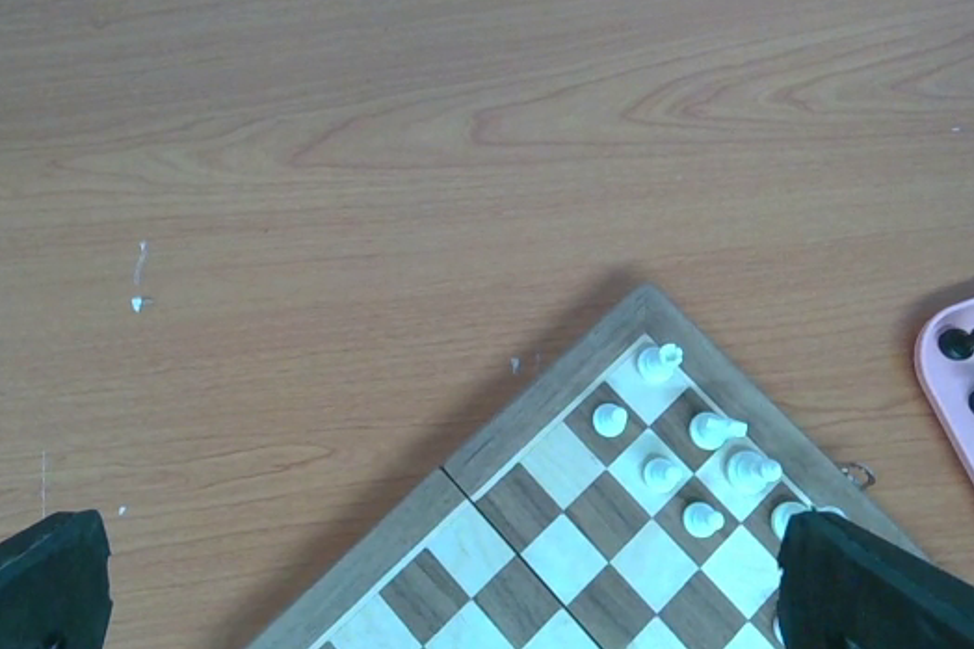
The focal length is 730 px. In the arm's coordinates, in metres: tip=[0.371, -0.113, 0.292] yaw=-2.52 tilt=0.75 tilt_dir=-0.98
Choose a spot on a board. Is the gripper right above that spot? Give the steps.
Board: pixel (534, 597)
Spot straight below the gripper: (427, 539)
Gap right in the picture ≈ 0.049 m
Gap up in the picture ≈ -0.026 m
Picture right, in the arm's axes = (cos(yaw), sin(yaw)) = (cos(-2.52), sin(-2.52)) = (-0.813, -0.582)
Picture up, in the arm's axes = (-sin(yaw), cos(yaw)) = (0.582, -0.813)
Move = gap right * picture right + gap up * picture up = 0.049 * (-0.813, -0.582) + (-0.026) * (0.582, -0.813) = (-0.055, -0.007) m
New position = tip + move = (0.371, -0.113) + (-0.055, -0.007) = (0.316, -0.120) m
Distance to move = sqrt((-0.055)^2 + (-0.007)^2) = 0.055 m
Lined up (within 0.02 m)? 0.055 >= 0.02, so no
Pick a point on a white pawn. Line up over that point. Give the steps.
White pawn: pixel (712, 430)
Spot straight below the gripper: (427, 539)
Gap right in the picture ≈ 0.136 m
Gap up in the picture ≈ 0.049 m
Picture right, in the arm's axes = (cos(yaw), sin(yaw)) = (cos(-2.52), sin(-2.52)) = (-0.813, -0.582)
Picture up, in the arm's axes = (-sin(yaw), cos(yaw)) = (0.582, -0.813)
Move = gap right * picture right + gap up * picture up = 0.136 * (-0.813, -0.582) + 0.049 * (0.582, -0.813) = (-0.082, -0.119) m
New position = tip + move = (0.371, -0.113) + (-0.082, -0.119) = (0.289, -0.232) m
Distance to move = sqrt((-0.082)^2 + (-0.119)^2) = 0.145 m
Lined up to begin with (within 0.02 m)? 0.145 >= 0.02, so no
